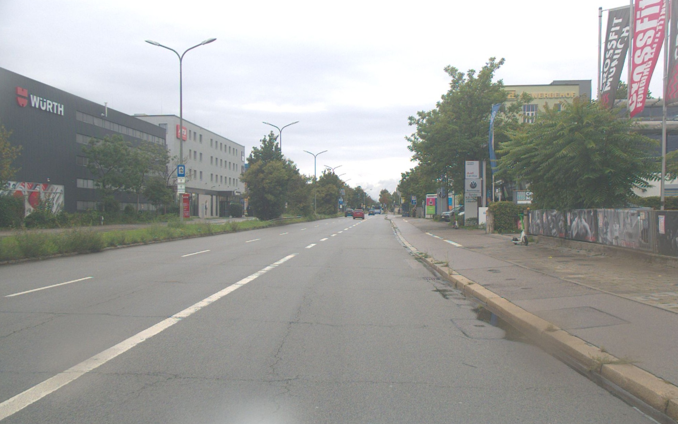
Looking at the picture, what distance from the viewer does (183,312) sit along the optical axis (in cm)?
959

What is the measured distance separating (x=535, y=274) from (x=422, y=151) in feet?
100

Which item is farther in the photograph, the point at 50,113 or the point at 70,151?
the point at 70,151

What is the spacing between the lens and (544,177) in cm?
2101

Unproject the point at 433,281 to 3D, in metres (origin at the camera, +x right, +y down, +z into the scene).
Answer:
(2.37, 1.67, 14.80)

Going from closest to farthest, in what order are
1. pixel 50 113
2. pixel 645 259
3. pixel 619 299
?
pixel 619 299 < pixel 645 259 < pixel 50 113

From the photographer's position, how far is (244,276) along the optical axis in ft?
49.8

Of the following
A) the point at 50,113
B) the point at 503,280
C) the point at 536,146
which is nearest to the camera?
the point at 503,280

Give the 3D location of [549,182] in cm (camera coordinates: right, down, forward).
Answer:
(742, -100, 2063)

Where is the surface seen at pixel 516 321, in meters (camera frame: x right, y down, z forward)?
(2.66, 1.56, 8.77)

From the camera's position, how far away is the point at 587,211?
18604 millimetres

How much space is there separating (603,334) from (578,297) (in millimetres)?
2929

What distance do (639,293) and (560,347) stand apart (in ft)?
13.3

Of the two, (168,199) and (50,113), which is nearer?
(50,113)

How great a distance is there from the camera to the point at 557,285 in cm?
1156

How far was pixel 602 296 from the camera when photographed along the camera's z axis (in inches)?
416

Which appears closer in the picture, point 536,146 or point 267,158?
point 536,146

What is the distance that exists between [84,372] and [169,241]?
858 inches

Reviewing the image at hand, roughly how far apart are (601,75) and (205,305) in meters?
16.8

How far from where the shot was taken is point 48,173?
55.0 meters

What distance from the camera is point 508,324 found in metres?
8.86

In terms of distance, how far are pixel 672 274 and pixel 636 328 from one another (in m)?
6.17

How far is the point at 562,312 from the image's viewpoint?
356 inches
